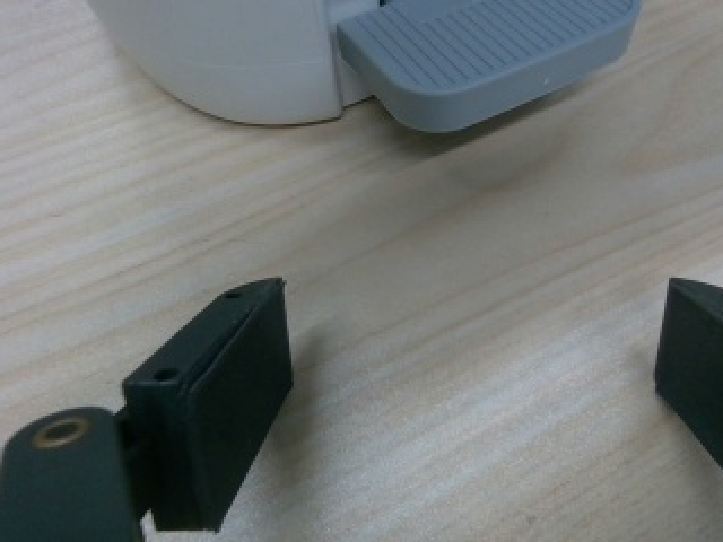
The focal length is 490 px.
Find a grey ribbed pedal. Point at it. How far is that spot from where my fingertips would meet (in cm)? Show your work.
Where the fingertips would meet: at (478, 303), depth ≈ 11.4 cm
Grey ribbed pedal: at (489, 55), depth ≈ 10.9 cm
Ahead = object depth − fingertip depth = 10.9 − 11.4 = -0.5 cm
Right of the fingertips ≈ 0.2 cm
Down from the fingertips ≈ -5.6 cm
Straight-line distance = √(ahead² + right² + down²) = √((-0.5)² + 0.2² + (-5.6)²) = 5.6 cm
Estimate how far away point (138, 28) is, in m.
0.118
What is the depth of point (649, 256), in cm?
12.2
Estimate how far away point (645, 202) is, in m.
0.130
